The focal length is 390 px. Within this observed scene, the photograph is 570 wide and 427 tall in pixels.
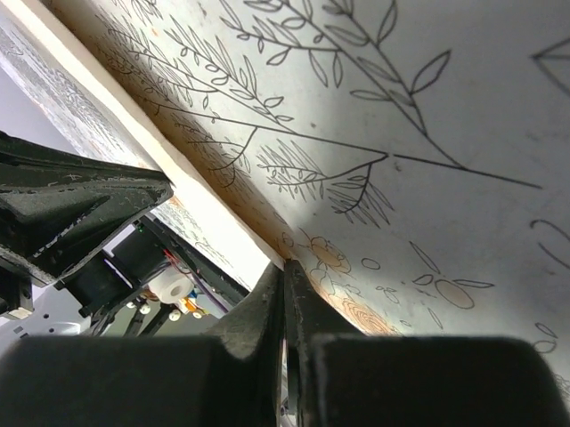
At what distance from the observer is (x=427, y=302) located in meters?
0.097

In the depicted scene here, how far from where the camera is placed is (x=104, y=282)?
511mm

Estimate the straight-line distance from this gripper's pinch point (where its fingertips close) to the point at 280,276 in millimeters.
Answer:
29

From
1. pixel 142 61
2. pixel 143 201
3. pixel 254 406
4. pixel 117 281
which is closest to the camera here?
pixel 254 406

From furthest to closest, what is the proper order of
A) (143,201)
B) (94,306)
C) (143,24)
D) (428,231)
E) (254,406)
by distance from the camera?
(94,306)
(143,201)
(143,24)
(428,231)
(254,406)

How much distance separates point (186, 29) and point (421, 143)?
0.198ft

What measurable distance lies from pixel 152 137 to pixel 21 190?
6.2cm

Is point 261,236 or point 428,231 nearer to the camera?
point 428,231

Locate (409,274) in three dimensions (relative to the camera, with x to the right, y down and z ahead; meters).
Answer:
(0.030, 0.015, 0.094)

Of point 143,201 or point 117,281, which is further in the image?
point 117,281

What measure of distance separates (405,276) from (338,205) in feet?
0.080

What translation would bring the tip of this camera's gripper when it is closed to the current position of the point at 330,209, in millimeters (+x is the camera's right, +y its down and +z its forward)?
(12, -21, -50)

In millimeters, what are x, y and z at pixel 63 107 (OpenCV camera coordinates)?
(-198, -95, 345)

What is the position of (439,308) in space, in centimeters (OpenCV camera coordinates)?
(3.8, 2.4, 9.5)

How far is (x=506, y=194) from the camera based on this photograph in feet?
0.178

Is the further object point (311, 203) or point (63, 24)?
point (63, 24)

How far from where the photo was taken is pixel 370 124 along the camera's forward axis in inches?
2.55

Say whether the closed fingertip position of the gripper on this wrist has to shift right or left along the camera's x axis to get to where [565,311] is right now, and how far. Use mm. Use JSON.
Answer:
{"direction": "right", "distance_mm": 46}

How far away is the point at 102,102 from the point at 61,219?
0.065 metres

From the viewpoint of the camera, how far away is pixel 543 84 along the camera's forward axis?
4.0 cm

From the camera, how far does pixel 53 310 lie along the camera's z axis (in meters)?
0.465

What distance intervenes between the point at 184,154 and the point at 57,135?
0.684 m

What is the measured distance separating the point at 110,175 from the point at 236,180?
0.317ft

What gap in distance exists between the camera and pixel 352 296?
138mm

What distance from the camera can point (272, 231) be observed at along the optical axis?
0.498 ft

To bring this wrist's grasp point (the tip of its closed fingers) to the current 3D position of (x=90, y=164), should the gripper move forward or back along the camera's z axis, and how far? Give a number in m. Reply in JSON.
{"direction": "forward", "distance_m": 0.051}

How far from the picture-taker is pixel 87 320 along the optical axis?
0.489m
